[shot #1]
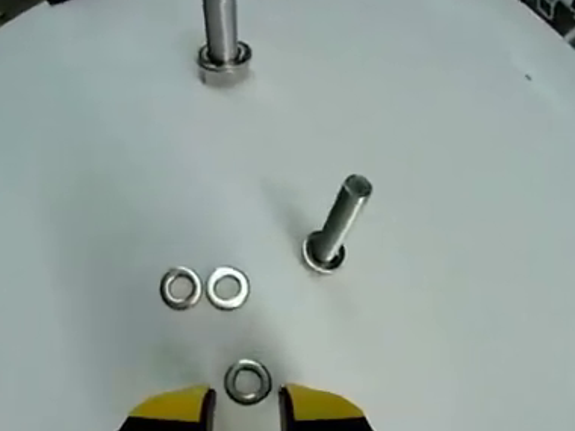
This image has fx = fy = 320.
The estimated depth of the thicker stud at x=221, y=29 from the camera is 162 millimeters.
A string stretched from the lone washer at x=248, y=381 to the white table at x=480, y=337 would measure 118 millimeters.
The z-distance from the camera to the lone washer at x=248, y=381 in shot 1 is 116 millimeters.
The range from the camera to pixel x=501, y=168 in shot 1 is 193 millimeters.
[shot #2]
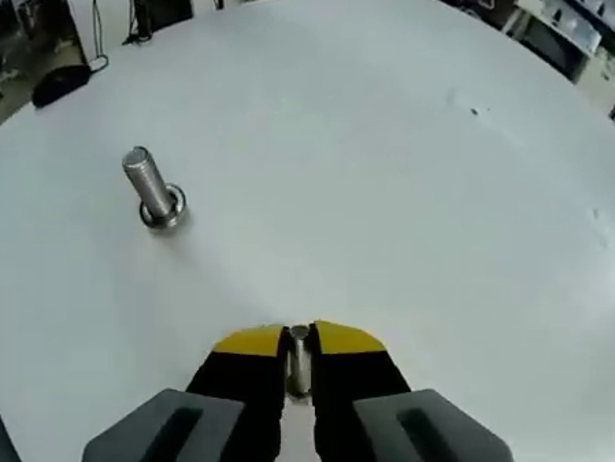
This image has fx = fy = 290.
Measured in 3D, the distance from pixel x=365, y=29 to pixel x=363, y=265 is 420 millimeters.
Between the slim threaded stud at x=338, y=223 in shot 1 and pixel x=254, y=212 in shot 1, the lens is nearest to the slim threaded stud at x=338, y=223 in shot 1.
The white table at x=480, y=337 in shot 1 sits 135 millimeters from the camera.
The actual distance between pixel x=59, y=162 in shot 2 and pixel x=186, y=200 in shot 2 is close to 173 millimeters.
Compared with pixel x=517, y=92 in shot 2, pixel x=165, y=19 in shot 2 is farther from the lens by 1178 millimeters.
